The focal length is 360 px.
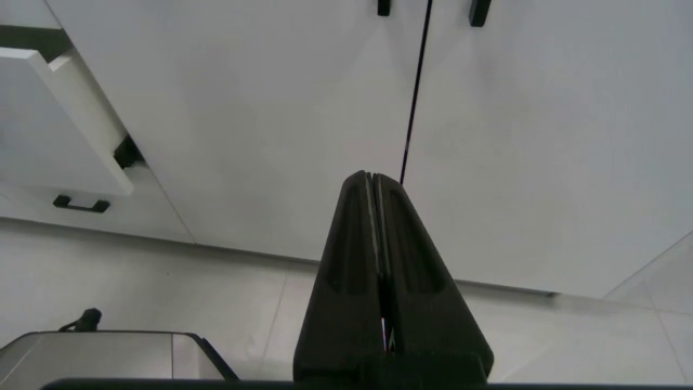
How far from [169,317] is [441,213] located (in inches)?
23.63

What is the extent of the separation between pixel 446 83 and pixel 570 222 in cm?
31.1

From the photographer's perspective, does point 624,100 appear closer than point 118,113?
Yes

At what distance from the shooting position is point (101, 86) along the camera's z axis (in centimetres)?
45.3

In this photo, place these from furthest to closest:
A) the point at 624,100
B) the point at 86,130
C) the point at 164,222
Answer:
the point at 164,222, the point at 86,130, the point at 624,100

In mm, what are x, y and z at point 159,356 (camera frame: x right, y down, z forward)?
(-246, 220, 471)

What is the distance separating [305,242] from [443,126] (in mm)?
380

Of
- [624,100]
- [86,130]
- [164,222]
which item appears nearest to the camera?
[624,100]

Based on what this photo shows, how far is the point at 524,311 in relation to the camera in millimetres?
727

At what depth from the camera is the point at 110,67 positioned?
42.7cm

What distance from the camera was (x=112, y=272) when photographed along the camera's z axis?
812mm

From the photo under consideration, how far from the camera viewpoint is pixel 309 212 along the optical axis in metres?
0.621

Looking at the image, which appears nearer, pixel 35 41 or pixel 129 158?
pixel 35 41

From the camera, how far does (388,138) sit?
46.0 cm

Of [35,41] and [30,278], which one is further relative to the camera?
[30,278]

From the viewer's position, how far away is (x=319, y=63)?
1.271ft

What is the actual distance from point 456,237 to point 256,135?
1.241 feet

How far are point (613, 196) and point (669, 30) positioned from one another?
0.753 ft

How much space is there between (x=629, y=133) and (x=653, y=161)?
6.0cm

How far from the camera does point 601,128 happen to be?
0.388m

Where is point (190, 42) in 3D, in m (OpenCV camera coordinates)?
(-0.168, -0.164, 0.386)

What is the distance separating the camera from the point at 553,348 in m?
0.686

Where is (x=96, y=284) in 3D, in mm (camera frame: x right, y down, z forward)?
(-557, 207, 795)
